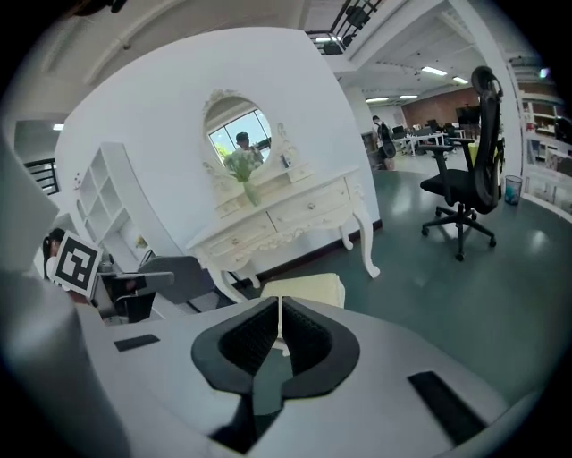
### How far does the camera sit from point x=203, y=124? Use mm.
709 mm

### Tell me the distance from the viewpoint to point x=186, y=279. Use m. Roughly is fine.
0.69 m

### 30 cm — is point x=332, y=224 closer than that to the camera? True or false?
False

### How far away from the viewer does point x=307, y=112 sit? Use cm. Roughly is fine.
76 cm

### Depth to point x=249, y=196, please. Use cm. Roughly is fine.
62 cm

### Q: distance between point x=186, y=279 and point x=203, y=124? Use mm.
1026 mm

